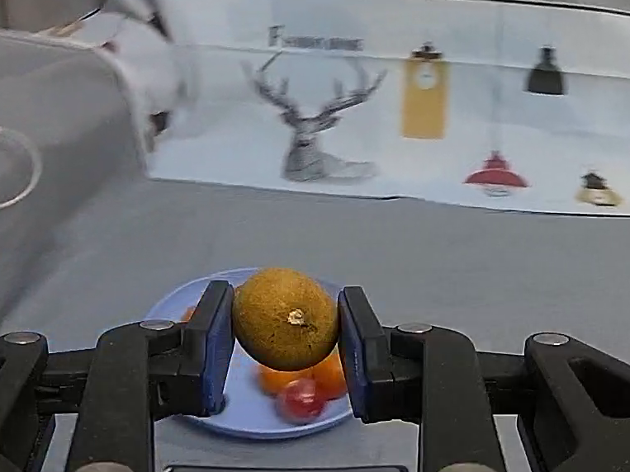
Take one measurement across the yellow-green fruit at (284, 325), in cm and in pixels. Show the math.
Physical size ~ 2.2 cm
Endpoints: (284, 269), (284, 370)
Size in the image = 370 - 269 = 101 px
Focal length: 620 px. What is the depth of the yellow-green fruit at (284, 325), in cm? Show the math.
Depth = focal length * physical size / size in the image = 620 * 2.2 / 101 = 13.5 cm
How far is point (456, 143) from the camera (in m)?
0.789
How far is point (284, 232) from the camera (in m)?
0.660
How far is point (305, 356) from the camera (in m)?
0.124
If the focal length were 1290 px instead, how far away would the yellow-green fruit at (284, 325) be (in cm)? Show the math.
Depth = focal length * physical size / size in the image = 1290 * 2.2 / 101 = 28.1 cm
